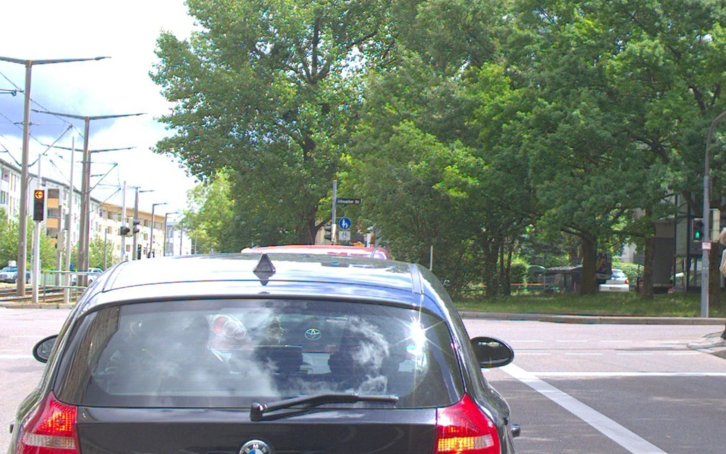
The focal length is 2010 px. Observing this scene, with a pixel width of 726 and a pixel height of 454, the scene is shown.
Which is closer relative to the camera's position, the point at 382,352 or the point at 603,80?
the point at 382,352

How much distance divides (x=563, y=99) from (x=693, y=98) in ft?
14.0

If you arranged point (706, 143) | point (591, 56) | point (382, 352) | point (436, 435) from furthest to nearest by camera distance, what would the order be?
point (591, 56) > point (706, 143) > point (382, 352) > point (436, 435)

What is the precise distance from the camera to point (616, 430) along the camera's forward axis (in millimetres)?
16140

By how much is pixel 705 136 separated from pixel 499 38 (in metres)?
16.7

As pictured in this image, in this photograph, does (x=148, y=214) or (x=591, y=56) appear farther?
(x=148, y=214)

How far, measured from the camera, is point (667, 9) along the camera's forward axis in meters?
56.5

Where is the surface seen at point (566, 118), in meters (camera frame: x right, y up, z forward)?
(6.26, 3.29, 61.72)

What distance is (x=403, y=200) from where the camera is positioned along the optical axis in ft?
240

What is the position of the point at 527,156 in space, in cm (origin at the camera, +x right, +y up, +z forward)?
(518, 220, 6318)

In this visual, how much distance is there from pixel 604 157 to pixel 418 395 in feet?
200

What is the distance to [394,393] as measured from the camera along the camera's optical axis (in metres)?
6.21

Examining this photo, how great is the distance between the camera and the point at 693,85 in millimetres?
56339

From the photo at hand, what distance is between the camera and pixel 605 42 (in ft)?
198

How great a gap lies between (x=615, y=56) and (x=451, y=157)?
20.5 ft

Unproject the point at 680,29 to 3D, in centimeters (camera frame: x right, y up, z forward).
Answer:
(912, 563, 5773)

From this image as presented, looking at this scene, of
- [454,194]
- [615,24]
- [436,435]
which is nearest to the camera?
[436,435]

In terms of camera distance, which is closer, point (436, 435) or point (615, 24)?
point (436, 435)

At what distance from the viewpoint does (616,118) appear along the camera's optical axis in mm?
55809

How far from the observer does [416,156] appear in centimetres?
7514

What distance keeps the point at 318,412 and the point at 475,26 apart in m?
64.7

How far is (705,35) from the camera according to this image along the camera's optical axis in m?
60.6

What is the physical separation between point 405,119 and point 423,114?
80 cm
